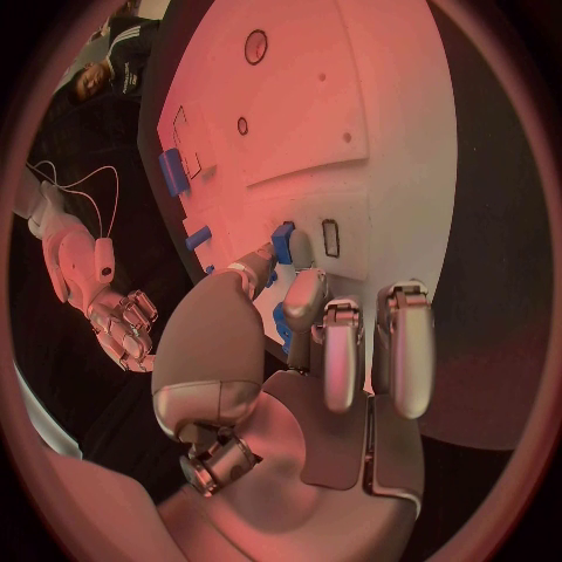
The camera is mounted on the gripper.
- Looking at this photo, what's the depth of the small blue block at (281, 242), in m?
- About 0.121 metres.
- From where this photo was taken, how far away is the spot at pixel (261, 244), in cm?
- About 16.8 centimetres.
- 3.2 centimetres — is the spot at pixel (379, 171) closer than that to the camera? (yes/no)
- No.
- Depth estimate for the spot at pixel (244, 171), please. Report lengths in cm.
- About 12.7 centimetres.
